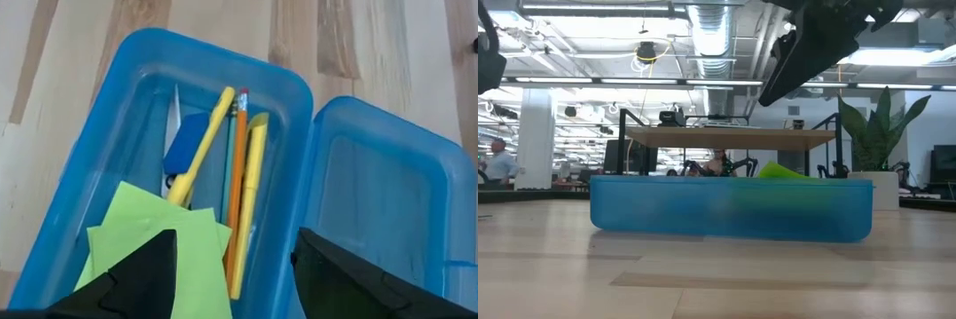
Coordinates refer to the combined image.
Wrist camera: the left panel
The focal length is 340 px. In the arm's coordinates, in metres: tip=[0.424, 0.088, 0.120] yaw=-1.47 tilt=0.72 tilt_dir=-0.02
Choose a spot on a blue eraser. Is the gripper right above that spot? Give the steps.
Blue eraser: at (185, 145)
Where the gripper would land: (205, 274)
Offset right in the image ≈ -0.013 m
Offset up in the image ≈ 0.089 m
Image right, in the arm's axes = (cos(yaw), sin(yaw)) = (cos(-1.47), sin(-1.47)) = (0.101, -0.995)
Image up, in the arm's axes = (-sin(yaw), cos(yaw)) = (0.995, 0.101)
Move = offset right × image right + offset up × image up = -0.013 × (0.101, -0.995) + 0.089 × (0.995, 0.101) = (0.087, 0.022) m
Target = tip + move = (0.424, 0.088) + (0.087, 0.022) = (0.511, 0.110) m
Length of the move = √(0.087² + 0.022²) = 0.090 m
Lined up (within 0.02 m)? 0.090 ≥ 0.02, so no
